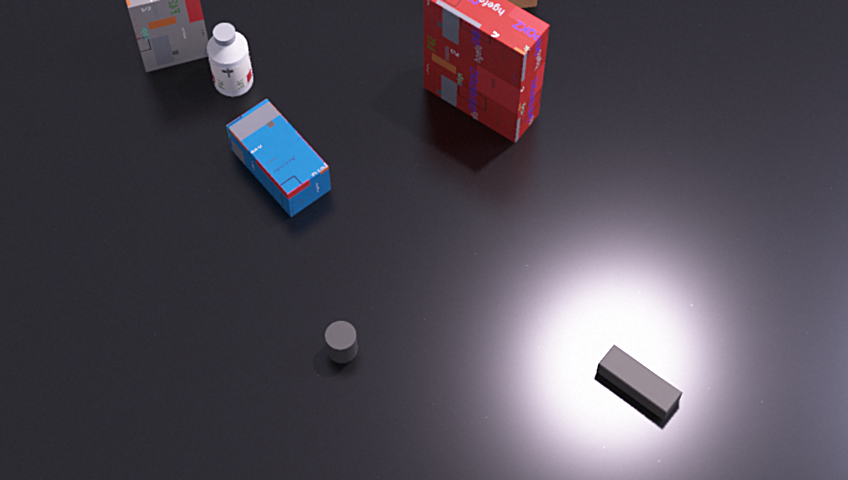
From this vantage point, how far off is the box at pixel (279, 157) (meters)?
2.09 m

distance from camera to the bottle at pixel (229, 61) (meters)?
2.14 m

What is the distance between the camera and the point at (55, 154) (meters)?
2.17 m

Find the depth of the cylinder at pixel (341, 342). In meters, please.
1.98 m

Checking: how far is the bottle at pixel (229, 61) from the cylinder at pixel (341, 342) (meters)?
0.44 m

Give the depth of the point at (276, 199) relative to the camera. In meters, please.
2.13 m

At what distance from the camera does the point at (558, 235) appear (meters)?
2.11 m

